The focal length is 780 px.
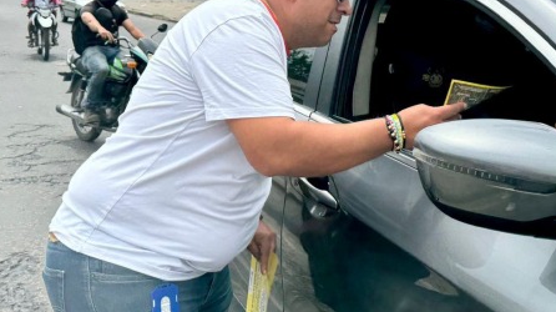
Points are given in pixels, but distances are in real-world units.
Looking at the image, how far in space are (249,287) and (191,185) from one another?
725mm

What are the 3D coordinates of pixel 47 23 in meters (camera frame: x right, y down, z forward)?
(-4.16, -2.41, 14.40)

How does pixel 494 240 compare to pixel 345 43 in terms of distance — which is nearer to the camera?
pixel 494 240

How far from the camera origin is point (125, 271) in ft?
5.85

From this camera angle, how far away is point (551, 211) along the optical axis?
1285 millimetres

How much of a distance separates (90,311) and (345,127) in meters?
0.73

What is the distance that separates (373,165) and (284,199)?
16.9 inches

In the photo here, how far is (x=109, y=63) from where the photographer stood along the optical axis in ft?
25.1

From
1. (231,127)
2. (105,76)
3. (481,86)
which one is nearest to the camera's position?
(231,127)

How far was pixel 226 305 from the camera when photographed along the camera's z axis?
2.15m

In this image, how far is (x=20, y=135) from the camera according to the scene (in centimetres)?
815

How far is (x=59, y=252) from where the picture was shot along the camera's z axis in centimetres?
188

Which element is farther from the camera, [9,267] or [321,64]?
[9,267]

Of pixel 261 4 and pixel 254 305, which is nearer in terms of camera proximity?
pixel 261 4

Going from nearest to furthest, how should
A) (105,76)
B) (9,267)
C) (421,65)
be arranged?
(421,65) → (9,267) → (105,76)

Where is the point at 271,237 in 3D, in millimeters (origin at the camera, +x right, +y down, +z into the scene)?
(-18, 222, 2143)

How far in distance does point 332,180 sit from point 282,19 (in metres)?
0.57

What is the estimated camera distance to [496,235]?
157 centimetres

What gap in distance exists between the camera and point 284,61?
5.57ft

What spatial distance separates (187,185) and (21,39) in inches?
699

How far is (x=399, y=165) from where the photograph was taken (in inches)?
78.0

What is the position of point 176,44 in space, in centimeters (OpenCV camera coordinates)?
(-22, -24, 171)

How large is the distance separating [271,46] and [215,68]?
0.42 feet
